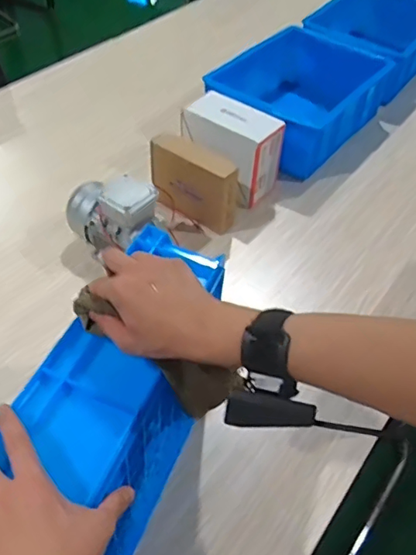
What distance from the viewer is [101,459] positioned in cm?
43.5

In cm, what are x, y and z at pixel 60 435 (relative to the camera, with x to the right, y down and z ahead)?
(-12.2, 13.1, 44.2)

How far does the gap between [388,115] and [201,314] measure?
1.119 m

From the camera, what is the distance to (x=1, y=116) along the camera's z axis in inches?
51.87

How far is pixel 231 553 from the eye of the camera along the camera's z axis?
65.0cm

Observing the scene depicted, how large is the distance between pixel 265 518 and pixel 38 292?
56.6 centimetres

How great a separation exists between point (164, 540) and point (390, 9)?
1.497 m

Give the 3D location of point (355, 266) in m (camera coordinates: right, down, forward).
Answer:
(0.279, -0.021, 0.992)

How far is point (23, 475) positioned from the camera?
0.387 meters

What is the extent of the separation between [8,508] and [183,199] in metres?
0.749

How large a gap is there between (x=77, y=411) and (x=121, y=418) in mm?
38

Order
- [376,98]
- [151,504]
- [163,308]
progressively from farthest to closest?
[376,98] > [151,504] > [163,308]

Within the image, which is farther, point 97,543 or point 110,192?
point 110,192

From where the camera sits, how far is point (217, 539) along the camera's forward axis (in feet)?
2.180

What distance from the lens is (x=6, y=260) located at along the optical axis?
1024mm

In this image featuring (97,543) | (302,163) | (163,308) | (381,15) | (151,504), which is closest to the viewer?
(97,543)

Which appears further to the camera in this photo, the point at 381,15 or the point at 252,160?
the point at 381,15

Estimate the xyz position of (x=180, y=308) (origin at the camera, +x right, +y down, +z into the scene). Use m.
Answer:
(-0.022, 0.026, 0.436)

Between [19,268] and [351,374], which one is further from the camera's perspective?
[19,268]

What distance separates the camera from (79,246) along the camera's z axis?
98.9 cm

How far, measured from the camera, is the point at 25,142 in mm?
1263

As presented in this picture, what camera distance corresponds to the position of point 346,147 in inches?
50.86

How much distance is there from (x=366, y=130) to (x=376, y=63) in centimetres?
16.0
